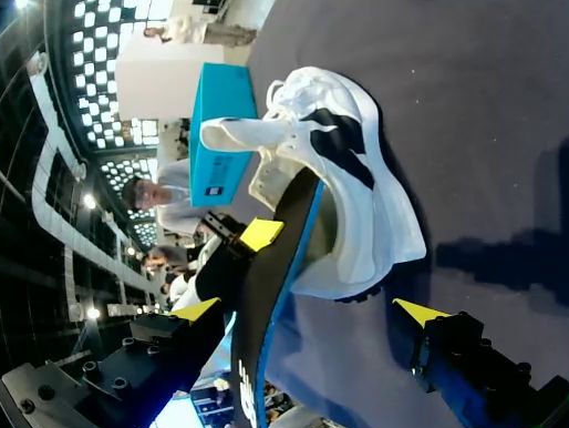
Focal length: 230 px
**Question:** Find the distance between the surface at <290, 376> and the surface at <355, 221>. Report lengths in centimetres. Roughly is fine. Return JSON.
**Answer:** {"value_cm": 52}

**Question:** Range to the surface at <210, 128> (centimetres)? Roughly is fine. Return JSON.
**Answer:** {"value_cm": 19}

**Question:** What depth would a depth sensor at the camera report for the surface at <286, 28> (centimetres)? Roughly is fine. Return JSON.
**Answer:** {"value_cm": 38}

**Question:** depth from camera for the surface at <162, 367>
Report lengths in centimetres. Roughly is fine. Return JSON.
**Answer:** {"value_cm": 6}

**Question:** Distance from the surface at <210, 128> to the surface at <205, 64> (centimetres)? Roughly is fine. Return JSON.
**Answer:** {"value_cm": 53}

